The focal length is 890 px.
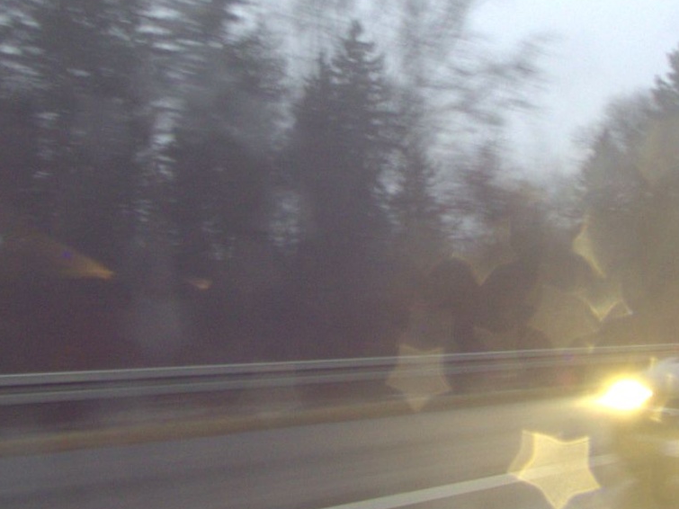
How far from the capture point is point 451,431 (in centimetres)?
1074

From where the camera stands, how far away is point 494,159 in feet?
153

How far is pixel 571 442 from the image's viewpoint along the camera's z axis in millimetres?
9617

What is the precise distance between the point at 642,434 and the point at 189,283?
25.6m

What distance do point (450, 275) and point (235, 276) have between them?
498 inches

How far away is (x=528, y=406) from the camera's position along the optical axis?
13.3 metres

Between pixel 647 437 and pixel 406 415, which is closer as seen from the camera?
pixel 647 437

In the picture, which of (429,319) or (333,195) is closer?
(429,319)

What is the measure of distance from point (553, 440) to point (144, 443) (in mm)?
4505

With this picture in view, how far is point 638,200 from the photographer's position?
30237 mm

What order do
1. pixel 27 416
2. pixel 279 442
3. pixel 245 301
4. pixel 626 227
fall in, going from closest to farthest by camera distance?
pixel 279 442
pixel 27 416
pixel 626 227
pixel 245 301

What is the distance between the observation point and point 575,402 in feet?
44.6

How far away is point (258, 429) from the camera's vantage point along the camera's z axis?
10.5m

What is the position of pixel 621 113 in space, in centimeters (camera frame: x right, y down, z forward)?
(1979, -946, 6372)

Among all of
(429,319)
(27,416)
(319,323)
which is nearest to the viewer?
(27,416)

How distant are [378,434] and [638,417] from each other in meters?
3.42

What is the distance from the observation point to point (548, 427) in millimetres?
10712

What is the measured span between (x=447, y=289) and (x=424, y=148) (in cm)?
2071

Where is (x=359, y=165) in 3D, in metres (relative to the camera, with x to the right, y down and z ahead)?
(0.93, -4.12, 43.48)

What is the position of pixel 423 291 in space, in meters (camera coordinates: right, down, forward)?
(2.17, 0.95, 23.15)

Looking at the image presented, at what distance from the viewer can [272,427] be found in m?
10.7

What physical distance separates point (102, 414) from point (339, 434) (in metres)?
5.62

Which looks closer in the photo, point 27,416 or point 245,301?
point 27,416
